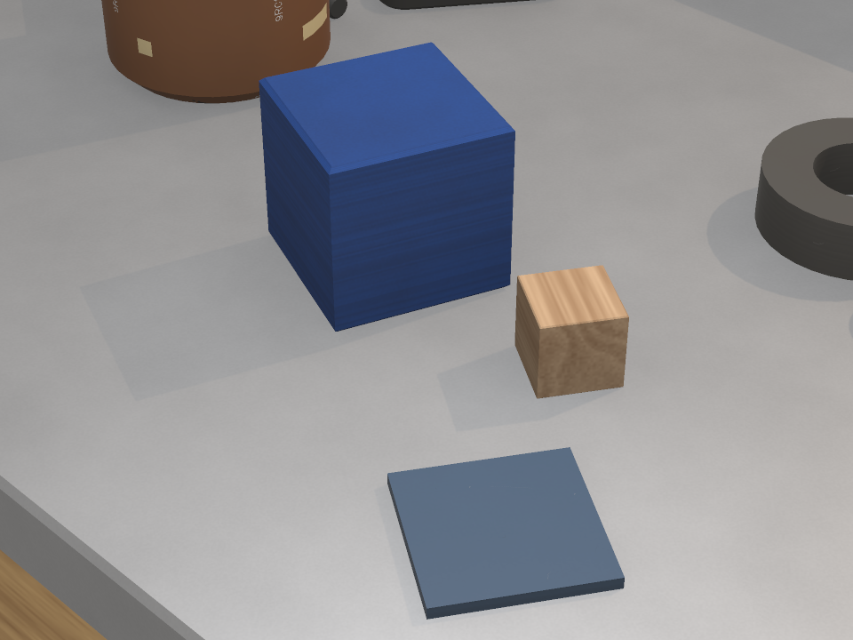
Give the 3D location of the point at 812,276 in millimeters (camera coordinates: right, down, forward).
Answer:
(115, -13, 533)

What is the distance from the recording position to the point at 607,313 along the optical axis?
1.566ft

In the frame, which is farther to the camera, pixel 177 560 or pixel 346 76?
pixel 346 76

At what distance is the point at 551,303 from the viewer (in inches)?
18.93

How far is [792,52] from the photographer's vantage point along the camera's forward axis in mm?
642

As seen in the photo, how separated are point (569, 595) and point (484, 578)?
0.068 ft

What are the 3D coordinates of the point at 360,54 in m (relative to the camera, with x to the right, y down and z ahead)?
(-0.024, -0.095, 0.642)

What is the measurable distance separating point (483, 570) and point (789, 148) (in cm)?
19.4

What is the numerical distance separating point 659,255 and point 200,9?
0.172 meters

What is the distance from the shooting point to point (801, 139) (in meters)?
0.559

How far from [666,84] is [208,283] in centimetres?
19.0

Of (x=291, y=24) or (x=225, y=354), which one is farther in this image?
(x=291, y=24)

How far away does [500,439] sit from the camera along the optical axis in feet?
1.554

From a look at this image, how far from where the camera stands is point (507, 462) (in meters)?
0.461

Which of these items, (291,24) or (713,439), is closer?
(713,439)

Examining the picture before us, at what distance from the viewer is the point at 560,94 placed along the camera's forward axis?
619 millimetres

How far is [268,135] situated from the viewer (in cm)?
52.2
